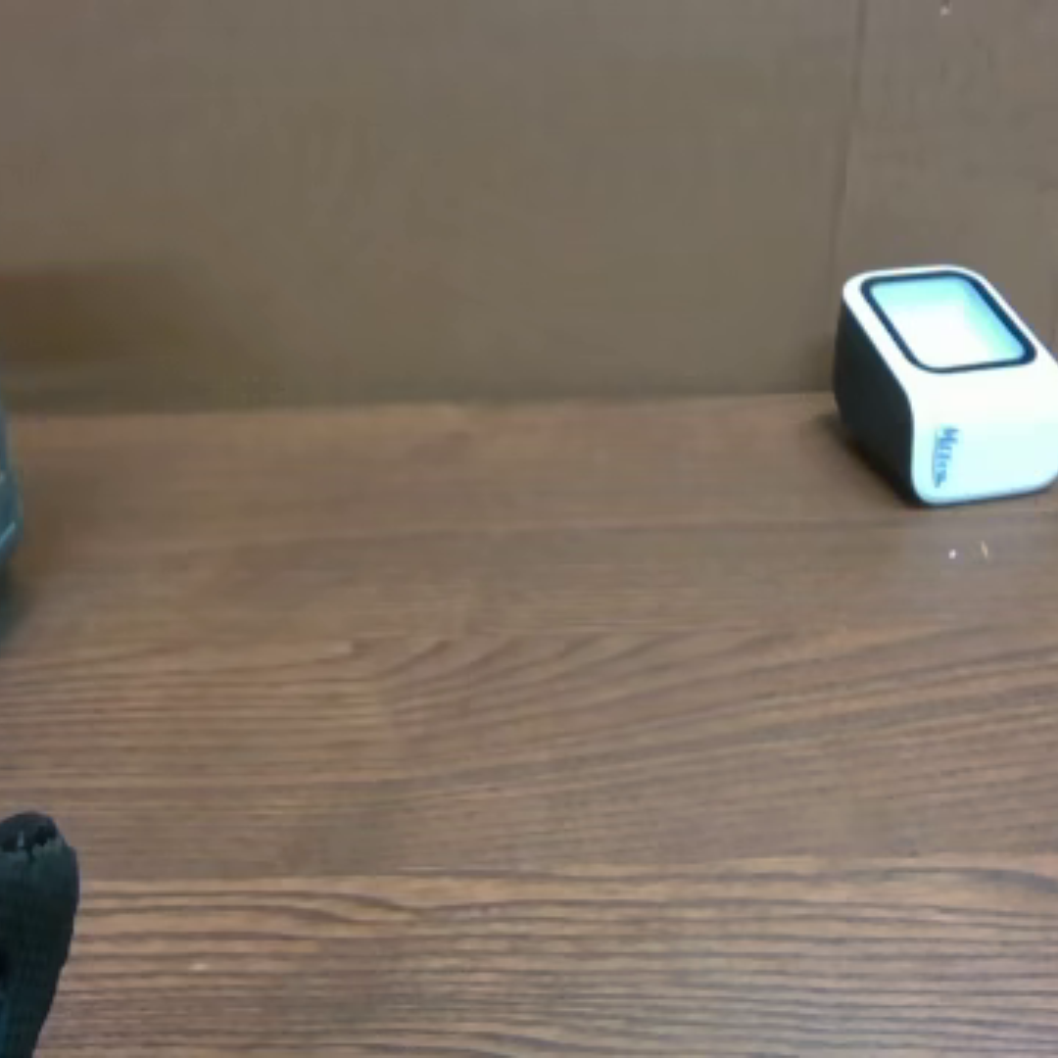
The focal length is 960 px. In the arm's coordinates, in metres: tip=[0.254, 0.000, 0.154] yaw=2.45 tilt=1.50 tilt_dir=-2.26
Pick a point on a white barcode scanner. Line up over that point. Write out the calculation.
White barcode scanner: pixel (953, 392)
Where the gripper would land: below the picture
Offset right in the picture ~ 0.189 m
Offset up in the picture ~ 0.380 m
Picture right, in the arm's axes = (cos(yaw), sin(yaw)) = (cos(2.45), sin(2.45)) = (-0.770, 0.638)
Picture up, in the arm's axes = (-sin(yaw), cos(yaw)) = (-0.638, -0.770)
Move = offset right * picture right + offset up * picture up = 0.189 * (-0.770, 0.638) + 0.380 * (-0.638, -0.770) = (-0.388, -0.172) m
Target = tip + move = (0.254, 0.000) + (-0.388, -0.172) = (-0.134, -0.172) m
Length of the move = sqrt((-0.388)**2 + (-0.172)**2) = 0.424 m
Lined up to begin with (within 0.02 m)? 0.424 >= 0.02, so no
